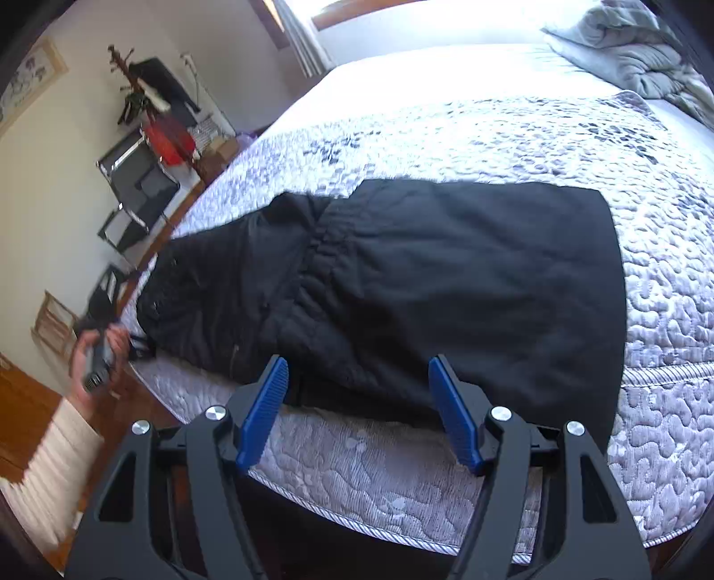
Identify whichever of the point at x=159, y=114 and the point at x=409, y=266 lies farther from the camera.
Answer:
It's the point at x=159, y=114.
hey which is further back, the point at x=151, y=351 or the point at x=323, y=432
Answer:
Farther: the point at x=151, y=351
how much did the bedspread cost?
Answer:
Can't tell the price from a photo.
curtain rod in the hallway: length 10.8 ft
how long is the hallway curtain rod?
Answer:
The hallway curtain rod is 10.8 ft long.
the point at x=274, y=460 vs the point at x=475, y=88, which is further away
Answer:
That would be the point at x=475, y=88.
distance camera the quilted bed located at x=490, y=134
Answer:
The depth is 39.3 cm.
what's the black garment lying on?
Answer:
the quilted bedspread
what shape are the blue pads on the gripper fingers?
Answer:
flat, roughly rectangular
